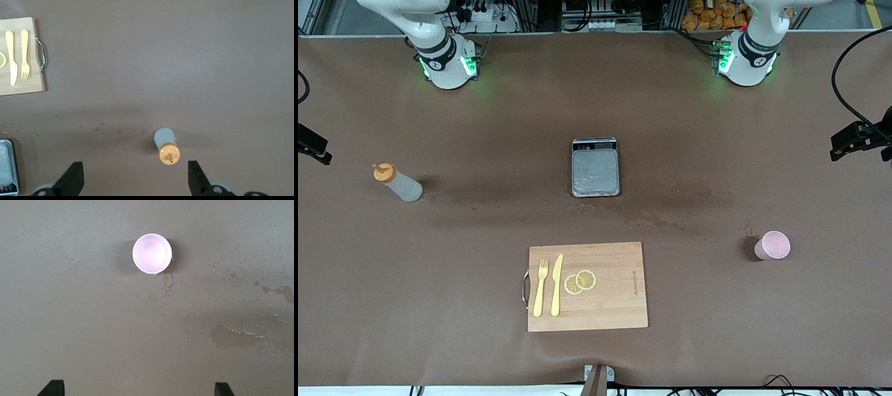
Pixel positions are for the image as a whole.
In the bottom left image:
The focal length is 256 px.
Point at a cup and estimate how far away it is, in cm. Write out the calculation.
Pixel: (152, 253)
Edges: (152, 233), (152, 274)
Apparent span = 274 - 233 = 41 px
Real span ~ 8.0 cm
Distance from the camera = focal length * real span / apparent span = 256 * 8.0 / 41 = 50.0 cm
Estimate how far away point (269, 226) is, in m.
0.558
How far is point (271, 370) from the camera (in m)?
0.619
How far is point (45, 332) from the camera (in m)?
0.612
